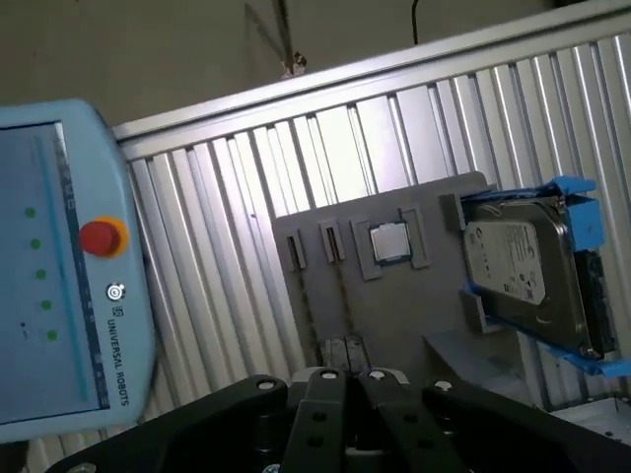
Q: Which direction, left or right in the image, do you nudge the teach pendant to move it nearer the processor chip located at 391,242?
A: Right.
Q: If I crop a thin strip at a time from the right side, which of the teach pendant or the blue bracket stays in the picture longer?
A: The teach pendant.
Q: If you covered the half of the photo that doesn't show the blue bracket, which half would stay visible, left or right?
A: Right.
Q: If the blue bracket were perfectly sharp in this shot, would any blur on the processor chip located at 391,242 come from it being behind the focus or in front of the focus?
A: Behind the focus.
